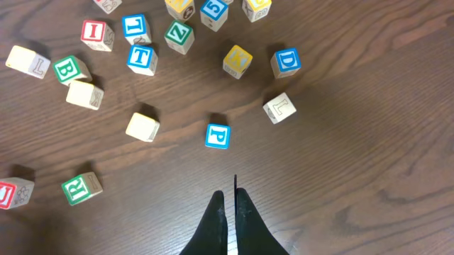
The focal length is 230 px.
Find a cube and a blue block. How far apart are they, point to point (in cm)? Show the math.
Cube: pixel (279, 109), depth ≈ 31.3 cm
Blue block: pixel (216, 141), depth ≈ 30.4 cm
Offset in the image plane ≈ 9.5 cm
Depth offset = 31.3 − 30.4 = 0.9 cm
Total distance = √(offset in the image plane² + depth offset²) = √(9.5² + 0.9²) = 9.5 cm
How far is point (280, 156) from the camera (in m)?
0.337
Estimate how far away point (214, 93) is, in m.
0.343
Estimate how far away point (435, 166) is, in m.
0.346
